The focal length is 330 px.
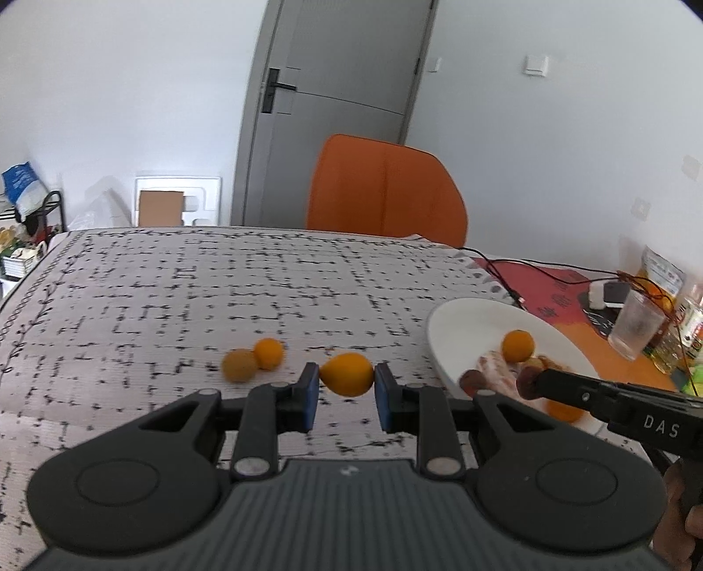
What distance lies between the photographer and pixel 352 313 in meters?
0.341

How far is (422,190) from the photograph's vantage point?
33.40 inches

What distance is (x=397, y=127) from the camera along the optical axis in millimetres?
1638

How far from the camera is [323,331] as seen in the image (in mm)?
305

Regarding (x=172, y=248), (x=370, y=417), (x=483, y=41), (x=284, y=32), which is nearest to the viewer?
(x=370, y=417)

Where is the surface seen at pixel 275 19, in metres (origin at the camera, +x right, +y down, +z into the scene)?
(-0.352, -1.311, 1.123)

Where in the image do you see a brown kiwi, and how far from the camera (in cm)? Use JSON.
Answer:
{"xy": [240, 366], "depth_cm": 22.6}

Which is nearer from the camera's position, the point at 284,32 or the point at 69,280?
the point at 69,280

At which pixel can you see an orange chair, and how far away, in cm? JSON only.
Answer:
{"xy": [387, 189], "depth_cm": 83.0}

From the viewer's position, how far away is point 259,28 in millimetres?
1133

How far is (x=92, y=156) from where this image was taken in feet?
3.823

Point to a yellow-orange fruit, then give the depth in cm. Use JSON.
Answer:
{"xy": [347, 374], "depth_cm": 14.3}

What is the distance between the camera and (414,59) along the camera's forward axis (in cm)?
143.7

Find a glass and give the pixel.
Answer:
(633, 325)

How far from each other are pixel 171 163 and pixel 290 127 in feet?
2.054

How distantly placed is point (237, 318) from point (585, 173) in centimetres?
98.9

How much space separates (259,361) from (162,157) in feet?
5.139

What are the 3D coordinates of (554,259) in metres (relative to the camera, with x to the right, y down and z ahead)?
(0.641, -0.107, 0.875)

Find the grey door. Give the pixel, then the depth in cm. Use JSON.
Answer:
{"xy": [334, 110], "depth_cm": 149.0}

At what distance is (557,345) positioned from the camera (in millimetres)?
320

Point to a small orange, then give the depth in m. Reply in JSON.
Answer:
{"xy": [269, 352], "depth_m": 0.243}

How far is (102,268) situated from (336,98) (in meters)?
1.515

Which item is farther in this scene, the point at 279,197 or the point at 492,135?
the point at 279,197
